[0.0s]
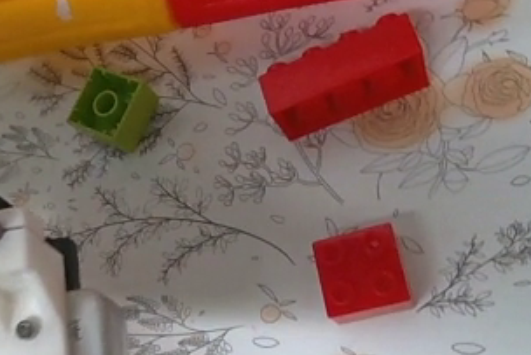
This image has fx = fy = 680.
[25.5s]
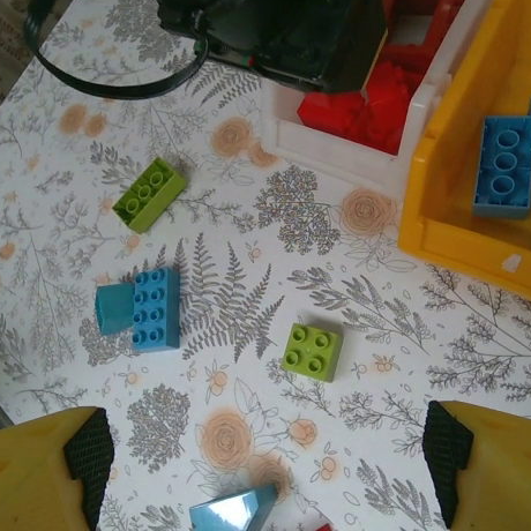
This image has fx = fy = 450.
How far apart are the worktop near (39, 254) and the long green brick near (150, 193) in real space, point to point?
Close to 153mm.
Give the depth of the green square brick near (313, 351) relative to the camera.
295mm.
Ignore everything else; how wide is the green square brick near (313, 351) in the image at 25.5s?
Just about 35mm.
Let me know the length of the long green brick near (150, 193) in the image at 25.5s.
Roughly 64mm at its longest.
